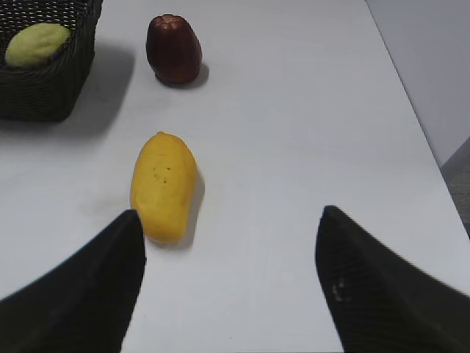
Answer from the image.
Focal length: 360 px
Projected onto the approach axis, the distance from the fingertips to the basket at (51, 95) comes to 310 mm.
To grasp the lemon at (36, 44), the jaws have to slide left.
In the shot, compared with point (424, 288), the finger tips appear higher.
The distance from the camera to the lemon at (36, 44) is 450 mm.
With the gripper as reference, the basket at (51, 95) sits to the left.
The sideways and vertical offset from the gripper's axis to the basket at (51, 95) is 199 mm left and 27 mm down.
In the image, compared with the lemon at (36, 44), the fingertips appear lower.
